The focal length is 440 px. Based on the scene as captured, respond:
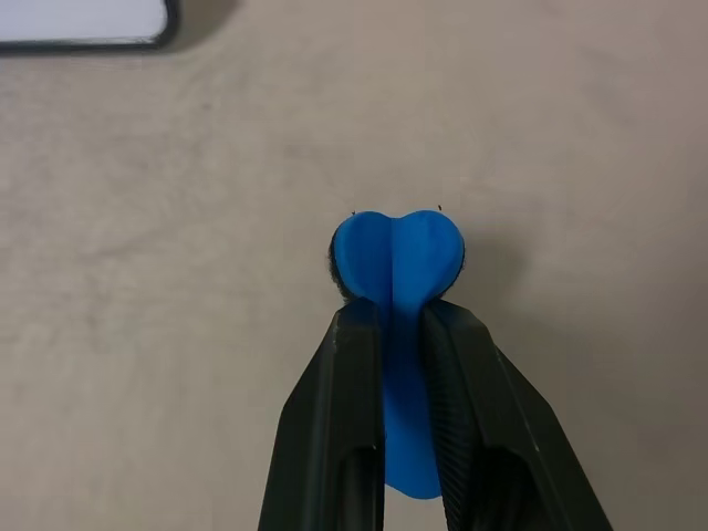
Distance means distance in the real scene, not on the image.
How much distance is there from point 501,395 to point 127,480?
4.82 inches

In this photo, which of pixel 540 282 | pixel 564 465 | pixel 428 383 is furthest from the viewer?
pixel 540 282

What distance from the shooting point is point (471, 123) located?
148 millimetres

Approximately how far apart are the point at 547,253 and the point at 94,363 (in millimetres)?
149

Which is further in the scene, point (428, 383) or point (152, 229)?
point (152, 229)

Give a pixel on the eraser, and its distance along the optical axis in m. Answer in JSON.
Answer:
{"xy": [395, 256], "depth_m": 0.101}

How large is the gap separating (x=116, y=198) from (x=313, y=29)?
9.4 centimetres

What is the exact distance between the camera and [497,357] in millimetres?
71

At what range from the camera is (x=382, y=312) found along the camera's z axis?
9.6 centimetres

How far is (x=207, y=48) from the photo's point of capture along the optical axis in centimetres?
16.2

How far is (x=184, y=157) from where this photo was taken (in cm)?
15.4

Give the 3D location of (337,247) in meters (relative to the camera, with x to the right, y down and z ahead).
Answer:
(-0.002, -0.004, 0.099)

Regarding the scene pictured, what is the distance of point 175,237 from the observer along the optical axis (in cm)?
14.8

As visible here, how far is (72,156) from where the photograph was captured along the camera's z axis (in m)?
0.157

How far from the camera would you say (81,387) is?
5.52 inches

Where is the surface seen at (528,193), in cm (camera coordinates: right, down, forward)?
(5.8, -2.3, 14.1)

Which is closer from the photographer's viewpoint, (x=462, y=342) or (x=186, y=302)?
(x=462, y=342)

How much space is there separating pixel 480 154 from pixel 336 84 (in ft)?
0.186
